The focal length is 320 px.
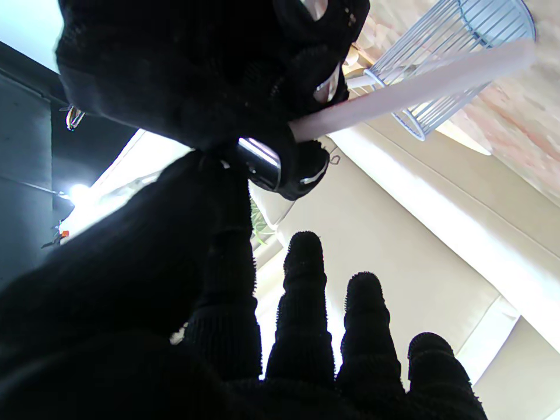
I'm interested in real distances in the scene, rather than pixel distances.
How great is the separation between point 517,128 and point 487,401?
34.0 centimetres

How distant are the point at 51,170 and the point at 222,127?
15.712 ft

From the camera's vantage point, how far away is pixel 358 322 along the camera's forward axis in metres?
0.14

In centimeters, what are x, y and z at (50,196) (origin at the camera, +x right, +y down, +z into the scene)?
(-260.7, -15.3, 365.0)

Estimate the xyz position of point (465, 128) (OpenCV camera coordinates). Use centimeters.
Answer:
(29.8, -13.0, 50.6)

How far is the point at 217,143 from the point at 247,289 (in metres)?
0.05

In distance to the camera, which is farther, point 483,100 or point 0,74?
point 0,74

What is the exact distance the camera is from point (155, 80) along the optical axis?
3.58 inches

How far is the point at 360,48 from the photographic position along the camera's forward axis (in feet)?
2.16

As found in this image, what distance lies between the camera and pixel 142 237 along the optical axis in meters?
0.06

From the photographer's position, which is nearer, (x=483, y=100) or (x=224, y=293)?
(x=224, y=293)

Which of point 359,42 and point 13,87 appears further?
point 13,87

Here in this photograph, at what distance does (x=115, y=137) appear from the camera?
529.0cm

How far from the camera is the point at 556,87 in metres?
0.25

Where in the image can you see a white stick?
(410,87)

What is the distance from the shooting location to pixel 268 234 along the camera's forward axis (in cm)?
69.4

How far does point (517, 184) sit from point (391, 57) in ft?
1.12

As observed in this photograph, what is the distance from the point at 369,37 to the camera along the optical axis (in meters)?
0.55
